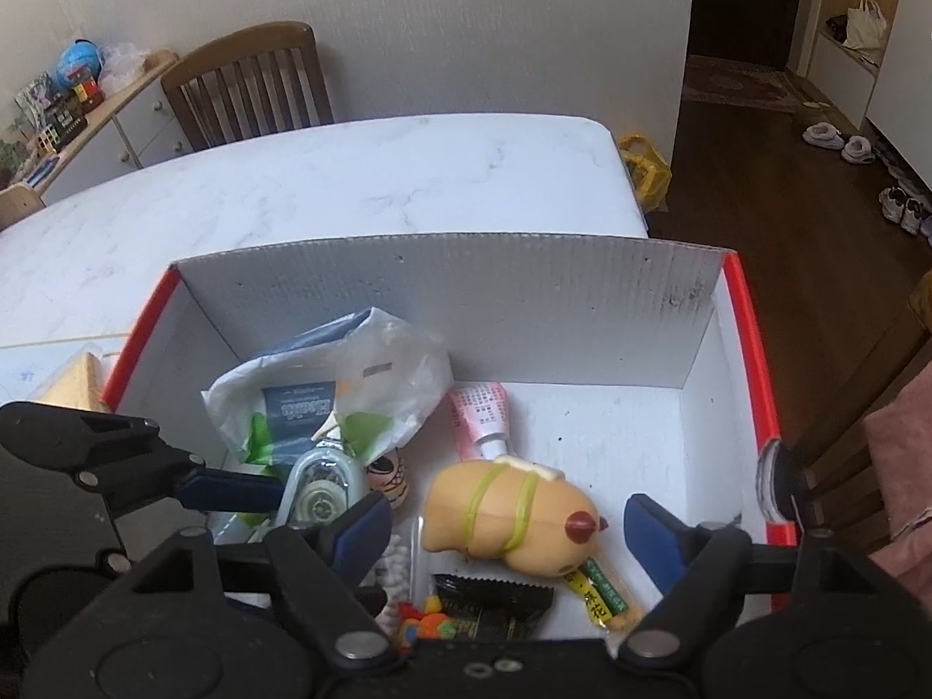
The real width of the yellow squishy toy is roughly 4.0 cm.
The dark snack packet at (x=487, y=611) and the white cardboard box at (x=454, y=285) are 14.6 cm apart.
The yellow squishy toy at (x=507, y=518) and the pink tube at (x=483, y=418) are 6.4 cm apart.
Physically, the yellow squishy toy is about 7.4 cm in length.
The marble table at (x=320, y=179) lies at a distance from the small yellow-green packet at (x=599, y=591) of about 43.0 cm.
